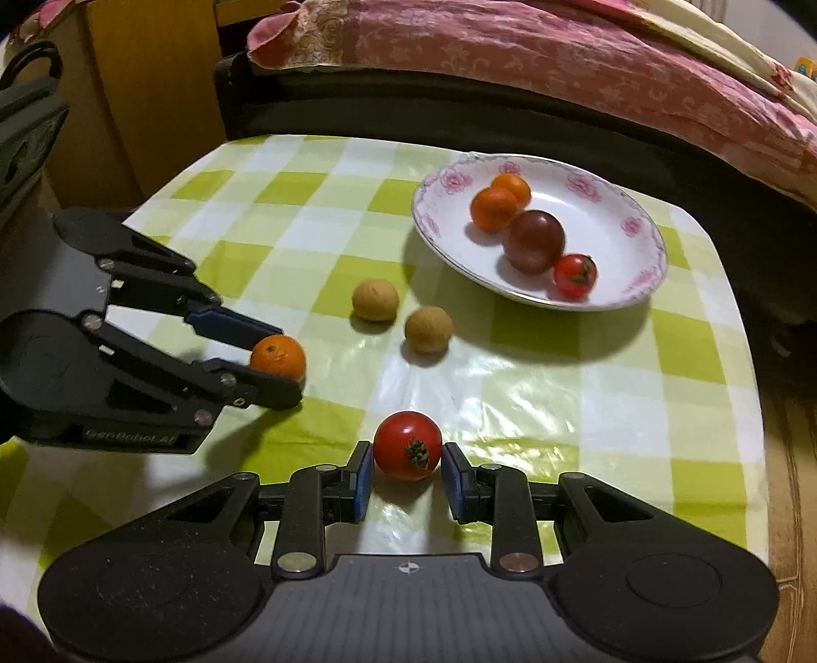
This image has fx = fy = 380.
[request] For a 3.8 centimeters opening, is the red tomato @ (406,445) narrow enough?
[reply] yes
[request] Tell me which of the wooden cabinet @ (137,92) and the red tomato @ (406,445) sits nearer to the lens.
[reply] the red tomato
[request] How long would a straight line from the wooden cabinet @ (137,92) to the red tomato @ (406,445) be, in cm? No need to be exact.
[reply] about 81 centimeters
